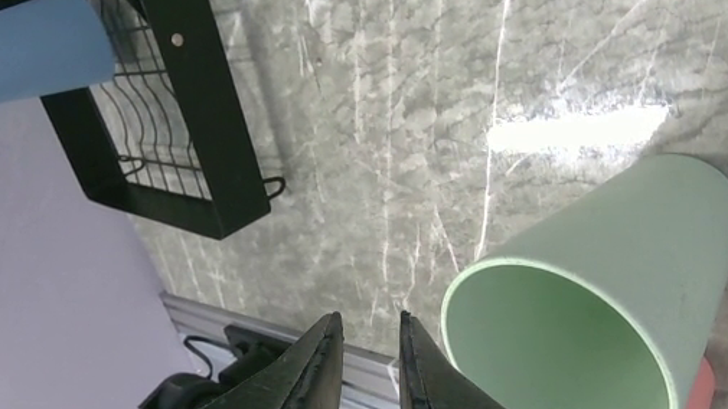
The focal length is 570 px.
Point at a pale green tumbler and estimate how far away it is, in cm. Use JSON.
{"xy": [581, 324], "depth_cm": 24.7}
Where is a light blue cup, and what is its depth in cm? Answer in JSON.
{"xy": [46, 45], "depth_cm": 48.6}
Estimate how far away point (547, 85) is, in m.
0.282
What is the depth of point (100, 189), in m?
0.629
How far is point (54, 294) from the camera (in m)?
0.759
